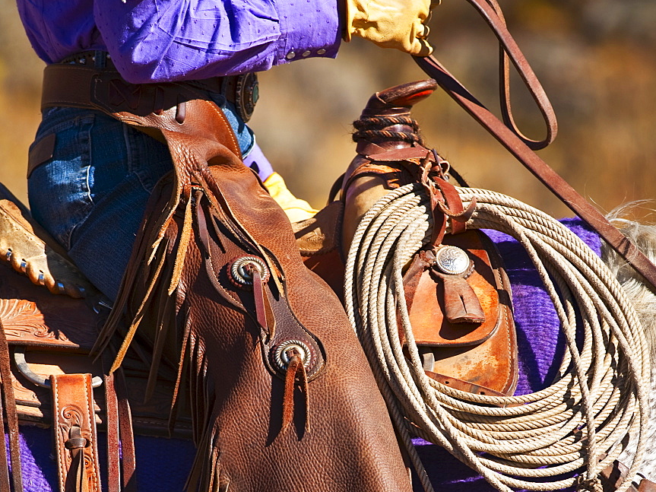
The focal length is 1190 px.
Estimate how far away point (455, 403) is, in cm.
137.6
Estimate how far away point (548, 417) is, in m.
1.387
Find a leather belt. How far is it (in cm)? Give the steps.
Position in the image: (143, 94)
Edge pixels: (42, 87), (257, 96)
Apparent size = √((257 - 42)² + (96 - 87)²) = 215 px
Real size ≈ 26.6 cm
Depth = focal length · real size / apparent size = 1190 · 26.6 / 215 = 147.2 cm
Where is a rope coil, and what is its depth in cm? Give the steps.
Position in the image: (537, 417)
Edge pixels: (366, 216), (635, 474)
Apparent size = √((635 - 366)² + (474 - 216)²) = 373 px
Real size ≈ 44.2 cm
Depth = focal length · real size / apparent size = 1190 · 44.2 / 373 = 141.0 cm
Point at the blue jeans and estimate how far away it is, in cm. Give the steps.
Position in the image: (101, 186)
Edge pixels: (61, 244), (217, 96)
Apparent size = √((217 - 61)² + (244 - 96)²) = 215 px
Real size ≈ 26.6 cm
Depth = focal length · real size / apparent size = 1190 · 26.6 / 215 = 147.2 cm
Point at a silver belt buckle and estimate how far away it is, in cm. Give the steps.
Position in the image: (246, 94)
Edge pixels: (244, 122), (248, 72)
Apparent size = √((248 - 244)² + (122 - 72)²) = 50 px
Real size ≈ 6.6 cm
Depth = focal length · real size / apparent size = 1190 · 6.6 / 50 = 157.1 cm
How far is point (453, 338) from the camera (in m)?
1.431
